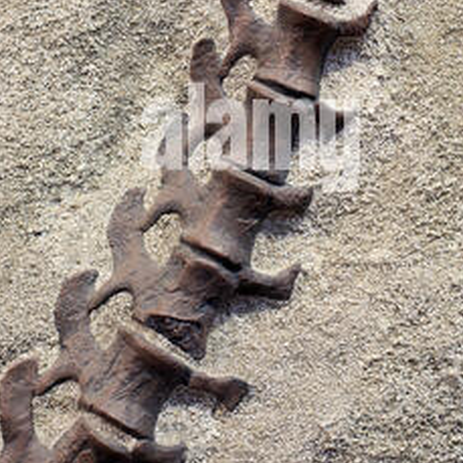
Input: What's the depth of the embedded fossil bone at (122, 368) in this frame (metres)? Return JSON.
Output: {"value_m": 1.53}
